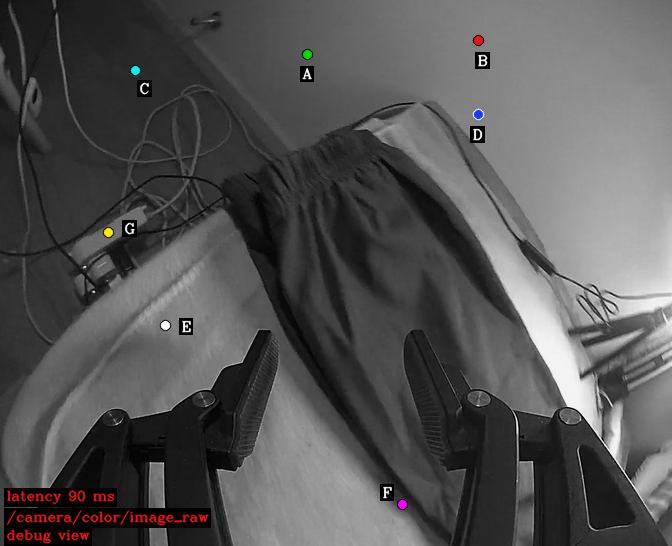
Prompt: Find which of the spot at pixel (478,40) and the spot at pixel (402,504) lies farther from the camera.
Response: spot at pixel (478,40)

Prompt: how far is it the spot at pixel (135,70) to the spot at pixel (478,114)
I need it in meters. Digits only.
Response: 0.644

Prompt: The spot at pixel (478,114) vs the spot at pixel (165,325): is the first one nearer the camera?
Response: No

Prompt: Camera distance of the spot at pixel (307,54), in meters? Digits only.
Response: 0.425

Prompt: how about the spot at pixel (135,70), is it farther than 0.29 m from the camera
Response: Yes

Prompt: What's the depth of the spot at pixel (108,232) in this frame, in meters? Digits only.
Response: 0.325

